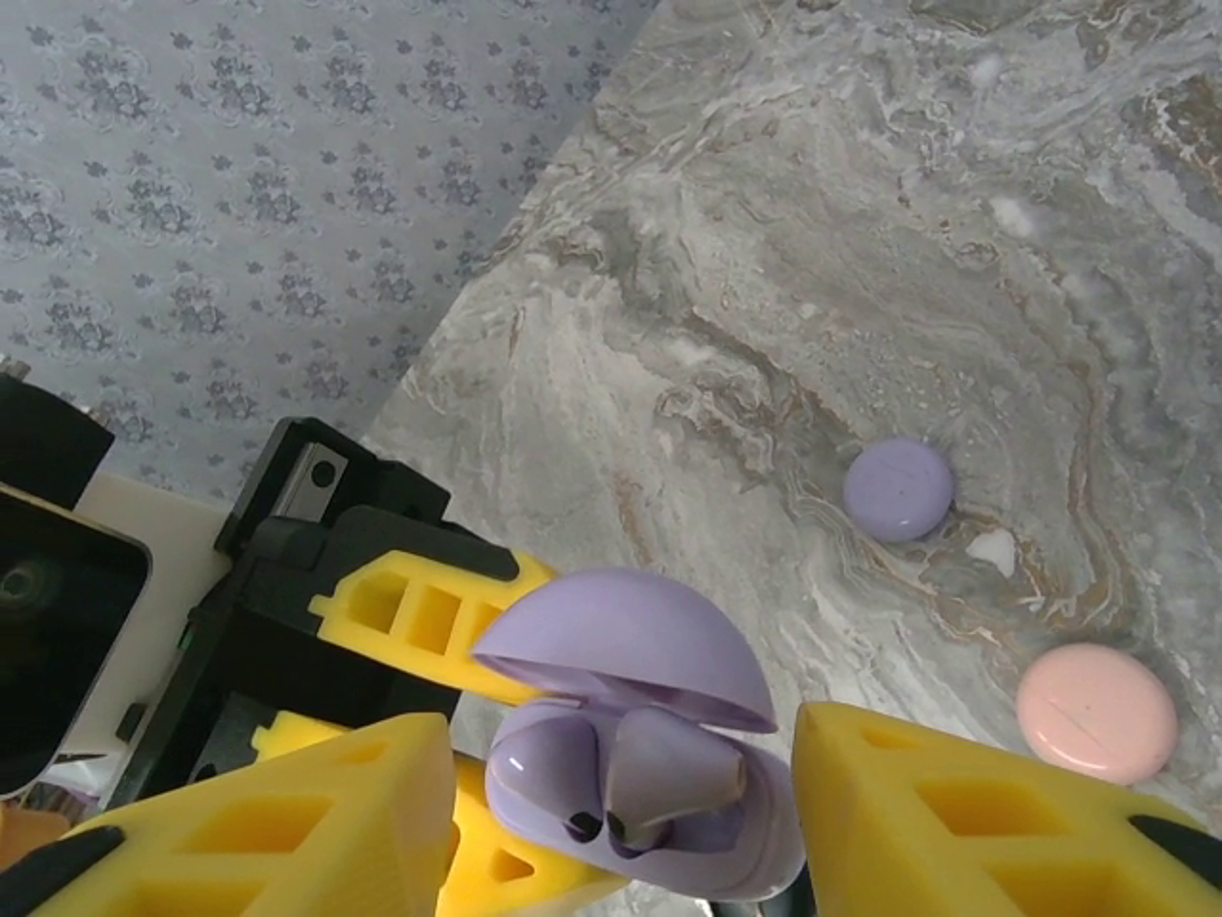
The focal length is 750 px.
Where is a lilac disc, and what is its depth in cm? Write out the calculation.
Location: (898, 486)
Opposite edges: (861, 527), (937, 452)
Apparent span = sqrt((937 - 861)^2 + (527 - 452)^2) = 107 px
Actual span ≈ 4.8 cm
Depth = focal length * actual span / apparent span = 750 * 4.8 / 107 = 33.6 cm
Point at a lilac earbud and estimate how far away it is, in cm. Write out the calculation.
Location: (673, 768)
Opposite edges: (604, 803), (717, 736)
Apparent span = sqrt((717 - 604)^2 + (803 - 736)^2) = 131 px
Actual span ≈ 1.6 cm
Depth = focal length * actual span / apparent span = 750 * 1.6 / 131 = 9.2 cm
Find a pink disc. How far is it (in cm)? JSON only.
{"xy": [1096, 715], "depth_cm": 26.2}
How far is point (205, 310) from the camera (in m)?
0.632
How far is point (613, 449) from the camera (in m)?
0.490
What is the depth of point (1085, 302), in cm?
34.0
